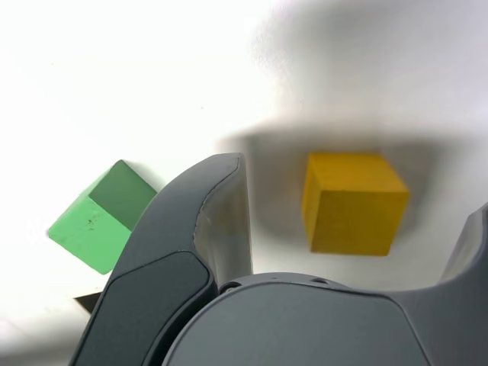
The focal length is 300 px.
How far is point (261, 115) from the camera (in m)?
0.16
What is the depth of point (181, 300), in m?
0.06
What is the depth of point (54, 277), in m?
0.23
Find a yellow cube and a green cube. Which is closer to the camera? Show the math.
Yellow cube: pixel (354, 194), depth ≈ 13.0 cm
Green cube: pixel (94, 229), depth ≈ 15.2 cm
Compare the depths: 13.0 < 15.2
Closer to the camera: yellow cube
